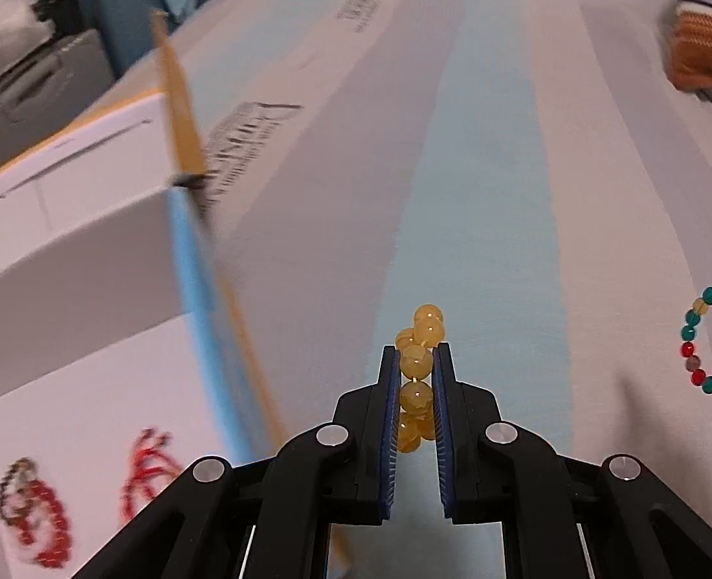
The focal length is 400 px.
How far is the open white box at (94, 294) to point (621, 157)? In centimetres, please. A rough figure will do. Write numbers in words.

Fifty-nine centimetres.

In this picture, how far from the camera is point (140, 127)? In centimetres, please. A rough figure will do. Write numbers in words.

Thirty-nine centimetres.

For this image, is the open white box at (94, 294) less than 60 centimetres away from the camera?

Yes.

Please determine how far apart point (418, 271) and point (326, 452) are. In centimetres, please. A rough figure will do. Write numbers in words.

Twenty-six centimetres.

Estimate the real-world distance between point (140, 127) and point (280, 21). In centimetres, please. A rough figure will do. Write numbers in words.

Fifty-three centimetres.

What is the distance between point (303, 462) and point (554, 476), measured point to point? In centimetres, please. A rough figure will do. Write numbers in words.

Five centimetres.

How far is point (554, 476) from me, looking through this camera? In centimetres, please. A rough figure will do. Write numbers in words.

Six centimetres.

